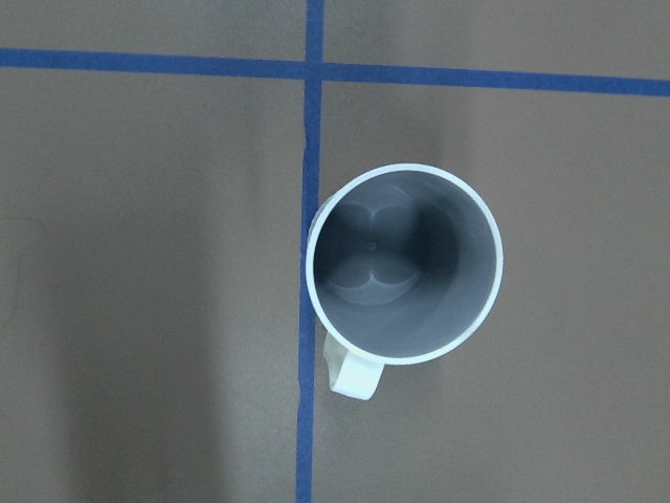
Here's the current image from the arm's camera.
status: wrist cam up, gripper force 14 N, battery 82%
how far away is the cup seen at (403, 262) from the spot at pixel (201, 242)
Round it. Answer in a sentence.
Answer: Measured point to point, the spot at pixel (201, 242) and the cup seen at (403, 262) are 12 cm apart.
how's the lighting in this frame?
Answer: It's fairly dim, with soft shadows on the surface.
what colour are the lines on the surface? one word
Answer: Blue
Work out how far the spot at pixel (200, 374) is from the camera's viewpoint. Round it. Answer in a sentence.
Answer: Seen from the camera, the spot at pixel (200, 374) lies at a depth of 29 cm.
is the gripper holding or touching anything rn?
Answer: No gripper is visible in the frame, and nothing is seen being held.
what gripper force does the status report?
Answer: 14 N
i need the depth for the cup seen at (403, 262)
Round it. Answer in a sentence.
Answer: Looking through the camera, the cup seen at (403, 262) is about 29 cm away.
